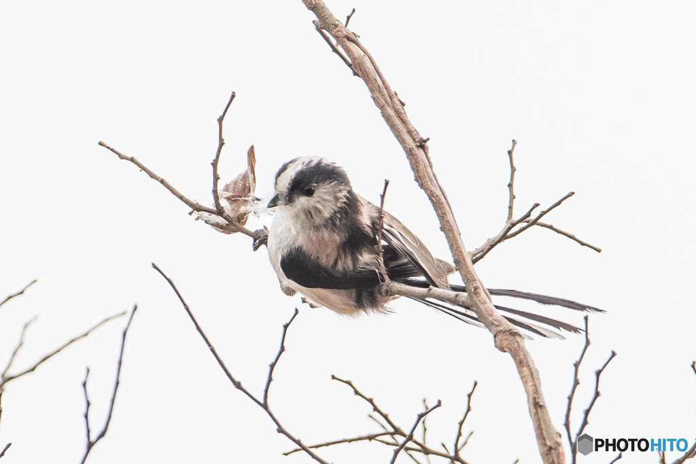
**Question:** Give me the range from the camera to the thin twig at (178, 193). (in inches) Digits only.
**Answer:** 13.2

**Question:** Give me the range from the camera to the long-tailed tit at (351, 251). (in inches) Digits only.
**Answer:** 13.5

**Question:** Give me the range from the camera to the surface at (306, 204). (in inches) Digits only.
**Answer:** 13.2

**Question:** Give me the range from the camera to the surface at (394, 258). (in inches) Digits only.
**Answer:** 13.8

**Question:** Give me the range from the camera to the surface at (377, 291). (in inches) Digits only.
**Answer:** 13.5

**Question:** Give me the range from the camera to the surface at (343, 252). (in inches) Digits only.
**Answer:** 13.5

